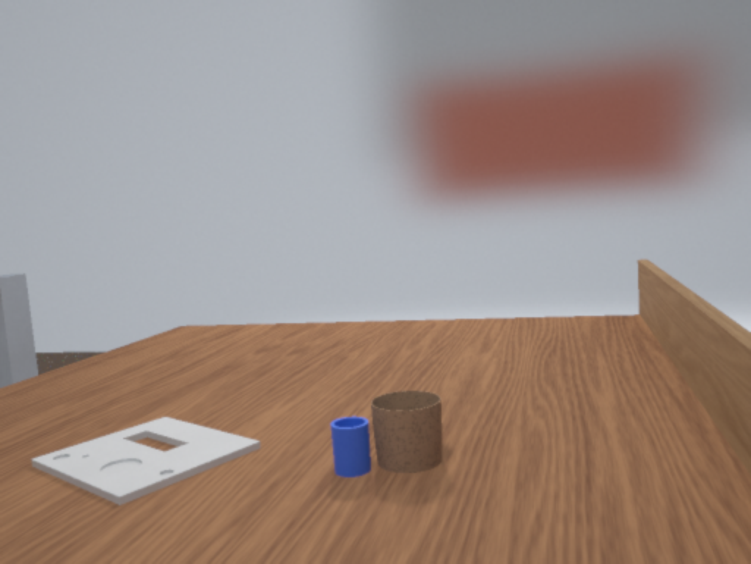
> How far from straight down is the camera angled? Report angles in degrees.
approx. 84°
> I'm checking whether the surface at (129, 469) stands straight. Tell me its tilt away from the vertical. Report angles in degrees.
approx. 86°
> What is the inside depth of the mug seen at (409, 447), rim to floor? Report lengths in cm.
approx. 6 cm
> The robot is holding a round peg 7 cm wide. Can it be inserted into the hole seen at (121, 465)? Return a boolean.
false
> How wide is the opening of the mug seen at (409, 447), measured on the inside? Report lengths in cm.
approx. 7 cm
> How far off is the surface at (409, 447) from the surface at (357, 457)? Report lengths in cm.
approx. 5 cm
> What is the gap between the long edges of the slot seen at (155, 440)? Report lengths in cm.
approx. 3 cm
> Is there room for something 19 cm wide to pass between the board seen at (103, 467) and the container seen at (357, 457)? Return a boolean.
false
